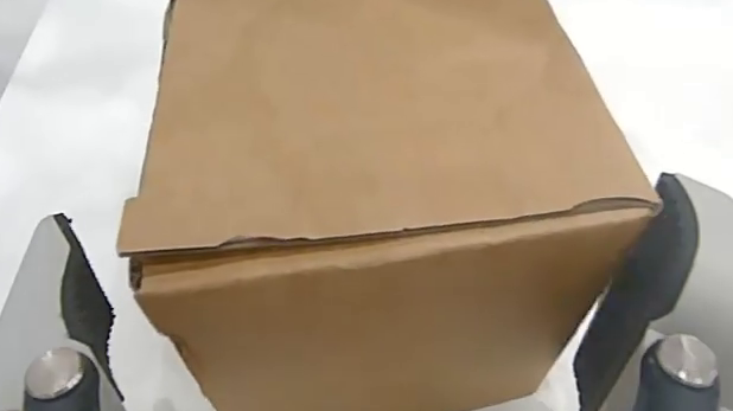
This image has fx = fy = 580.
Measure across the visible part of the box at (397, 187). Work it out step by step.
Actual size ≈ 7.6 cm
Opposite edges: (123, 213), (639, 166)
Apparent size = √((639 - 123)² + (213 - 166)²) = 518 px
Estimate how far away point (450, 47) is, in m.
0.104
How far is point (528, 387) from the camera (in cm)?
14.1
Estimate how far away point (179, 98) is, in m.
0.097
